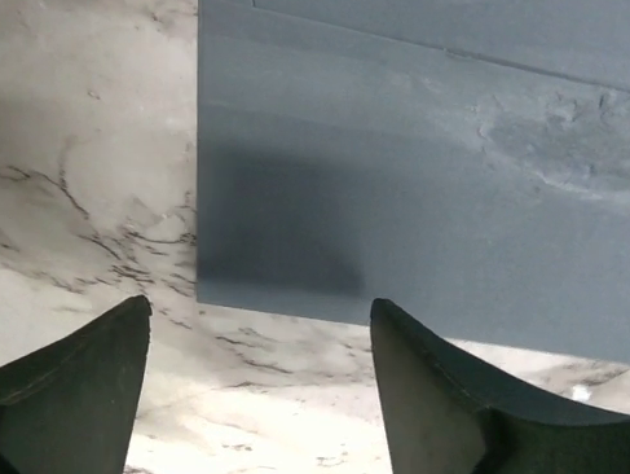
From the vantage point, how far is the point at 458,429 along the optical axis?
0.250 feet

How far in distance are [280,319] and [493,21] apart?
109mm

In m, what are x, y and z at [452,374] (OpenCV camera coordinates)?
(0.024, 0.024, 0.089)

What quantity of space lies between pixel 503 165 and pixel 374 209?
0.123 ft

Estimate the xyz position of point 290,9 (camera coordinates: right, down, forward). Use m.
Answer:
(-0.006, -0.058, 0.131)

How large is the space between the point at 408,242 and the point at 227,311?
0.07m

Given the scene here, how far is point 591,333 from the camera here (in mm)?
165

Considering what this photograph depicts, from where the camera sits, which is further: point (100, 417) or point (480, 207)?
point (480, 207)

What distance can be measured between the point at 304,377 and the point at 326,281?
0.139ft

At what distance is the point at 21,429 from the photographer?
0.07 metres

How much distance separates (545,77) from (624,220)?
48mm

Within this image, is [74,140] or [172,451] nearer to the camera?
[74,140]

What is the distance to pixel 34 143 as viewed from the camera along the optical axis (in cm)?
15.3

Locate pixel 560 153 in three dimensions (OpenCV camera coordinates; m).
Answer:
(0.066, -0.023, 0.141)

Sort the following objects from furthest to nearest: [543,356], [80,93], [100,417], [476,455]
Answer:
[543,356] → [80,93] → [100,417] → [476,455]

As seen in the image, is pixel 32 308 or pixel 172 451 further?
pixel 172 451

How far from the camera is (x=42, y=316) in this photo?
18.4 cm

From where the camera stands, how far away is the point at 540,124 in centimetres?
13.8

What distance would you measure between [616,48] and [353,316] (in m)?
0.10

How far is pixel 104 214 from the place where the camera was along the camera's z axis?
0.532 feet

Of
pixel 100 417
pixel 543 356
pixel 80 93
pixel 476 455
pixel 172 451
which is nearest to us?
pixel 476 455

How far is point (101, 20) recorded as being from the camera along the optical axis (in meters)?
0.14

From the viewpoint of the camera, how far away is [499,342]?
0.560 ft
